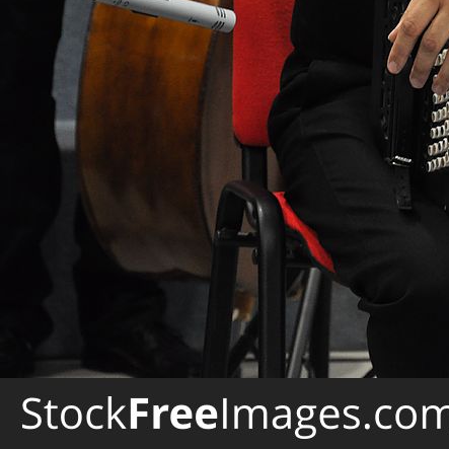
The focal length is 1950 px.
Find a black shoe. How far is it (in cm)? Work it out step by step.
Pixel: (143, 354)
Edge pixels: (83, 352), (201, 356)
Size in the image = sqrt((201 - 83)**2 + (356 - 352)**2) = 118 px
Actual size ~ 20.6 cm
Depth = focal length * actual size / size in the image = 1950 * 20.6 / 118 = 340.4 cm
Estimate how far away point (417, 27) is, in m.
2.175
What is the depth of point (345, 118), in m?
2.429
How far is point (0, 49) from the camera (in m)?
3.284
